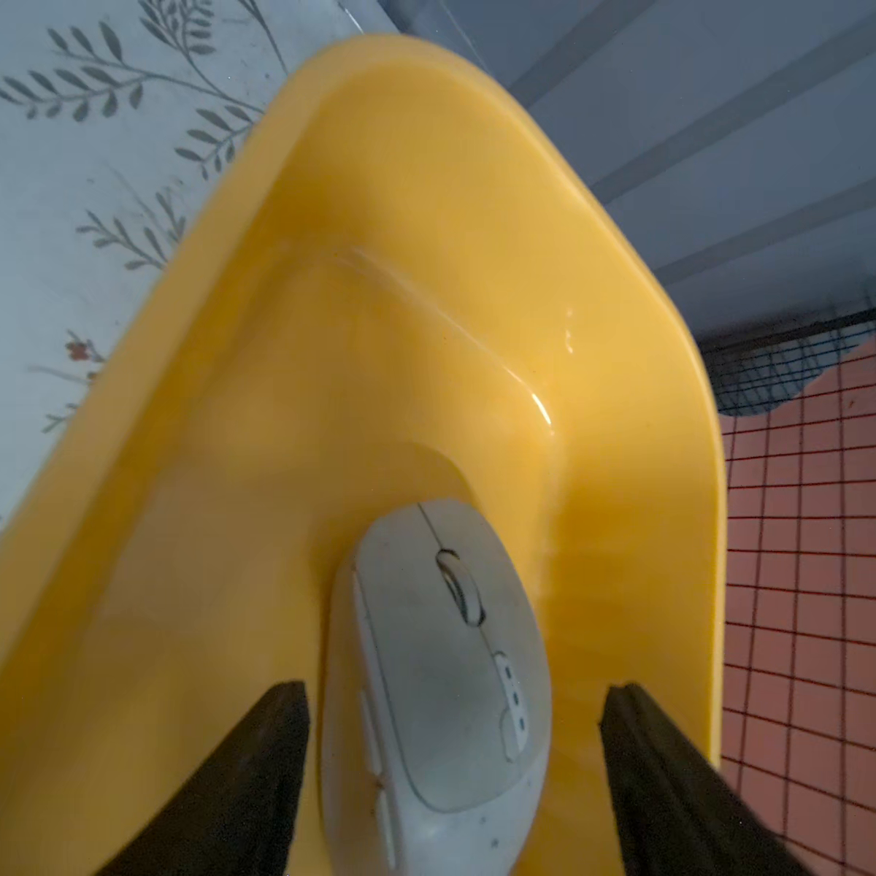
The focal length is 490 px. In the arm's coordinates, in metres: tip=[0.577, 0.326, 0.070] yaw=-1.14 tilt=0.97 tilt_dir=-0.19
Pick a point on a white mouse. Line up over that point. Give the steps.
White mouse: pixel (442, 606)
Spot straight below the gripper: (423, 696)
Offset right in the picture ≈ 0.005 m
Offset up in the picture ≈ 0.016 m
Picture right, in the arm's axes = (cos(yaw), sin(yaw)) = (cos(-1.14), sin(-1.14)) = (0.418, -0.909)
Picture up, in the arm's axes = (-sin(yaw), cos(yaw)) = (0.909, 0.418)
Move = offset right * picture right + offset up * picture up = 0.005 * (0.418, -0.909) + 0.016 * (0.909, 0.418) = (0.017, 0.002) m
Target = tip + move = (0.577, 0.326) + (0.017, 0.002) = (0.594, 0.328) m
Length of the move = sqrt(0.017^2 + 0.002^2) = 0.017 m
Lined up before moving (within 0.02 m)? 0.017 < 0.02, so yes
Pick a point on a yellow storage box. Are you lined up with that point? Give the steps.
Yellow storage box: pixel (389, 340)
Spot straight below the gripper: (423, 696)
Offset right in the picture ≈ 0.003 m
Offset up in the picture ≈ 0.088 m
Picture right, in the arm's axes = (cos(yaw), sin(yaw)) = (cos(-1.14), sin(-1.14)) = (0.418, -0.909)
Picture up, in the arm's axes = (-sin(yaw), cos(yaw)) = (0.909, 0.418)
Move = offset right * picture right + offset up * picture up = 0.003 * (0.418, -0.909) + 0.088 * (0.909, 0.418) = (0.081, 0.034) m
Target = tip + move = (0.577, 0.326) + (0.081, 0.034) = (0.658, 0.360) m
Length of the move = sqrt(0.081^2 + 0.034^2) = 0.088 m
Lined up (within 0.02 m)? 0.088 >= 0.02, so no
